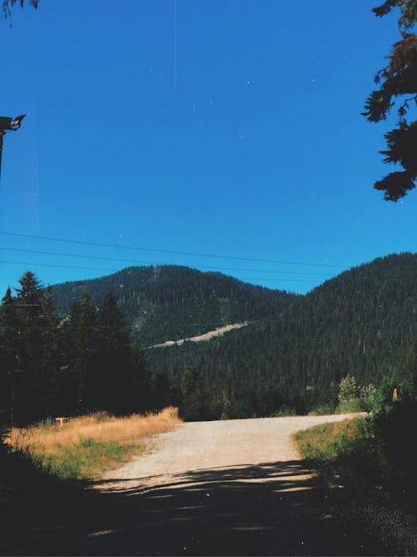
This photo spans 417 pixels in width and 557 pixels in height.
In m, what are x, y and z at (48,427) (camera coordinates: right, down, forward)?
(-8.03, 7.46, 21.50)

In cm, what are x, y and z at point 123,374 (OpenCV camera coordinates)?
(-978, 1108, 4941)

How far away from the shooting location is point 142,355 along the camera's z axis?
70.2m

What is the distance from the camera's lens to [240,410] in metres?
50.0

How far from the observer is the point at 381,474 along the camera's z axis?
7.44 meters

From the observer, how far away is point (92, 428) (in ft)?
61.3

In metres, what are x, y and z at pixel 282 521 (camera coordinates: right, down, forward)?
(1.01, 3.31, 5.83)

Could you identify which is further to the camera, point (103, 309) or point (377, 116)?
point (103, 309)

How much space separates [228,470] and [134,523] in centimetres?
488

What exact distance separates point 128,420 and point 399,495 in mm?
17583

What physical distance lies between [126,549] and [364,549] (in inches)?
104

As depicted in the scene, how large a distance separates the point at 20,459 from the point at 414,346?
25.4 m

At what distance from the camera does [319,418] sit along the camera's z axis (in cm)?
2428

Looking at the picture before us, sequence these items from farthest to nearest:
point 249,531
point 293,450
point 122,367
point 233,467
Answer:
point 122,367, point 293,450, point 233,467, point 249,531

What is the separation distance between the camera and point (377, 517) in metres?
5.42

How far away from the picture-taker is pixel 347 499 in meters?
6.54

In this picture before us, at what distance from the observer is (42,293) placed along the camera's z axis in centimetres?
4894

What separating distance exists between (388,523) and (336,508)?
3.89ft

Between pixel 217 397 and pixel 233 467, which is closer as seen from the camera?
pixel 233 467

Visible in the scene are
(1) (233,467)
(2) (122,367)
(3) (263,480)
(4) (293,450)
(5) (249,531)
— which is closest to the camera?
(5) (249,531)

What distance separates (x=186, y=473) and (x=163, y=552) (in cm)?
585

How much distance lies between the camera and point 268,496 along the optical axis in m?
7.38

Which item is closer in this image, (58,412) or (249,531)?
(249,531)
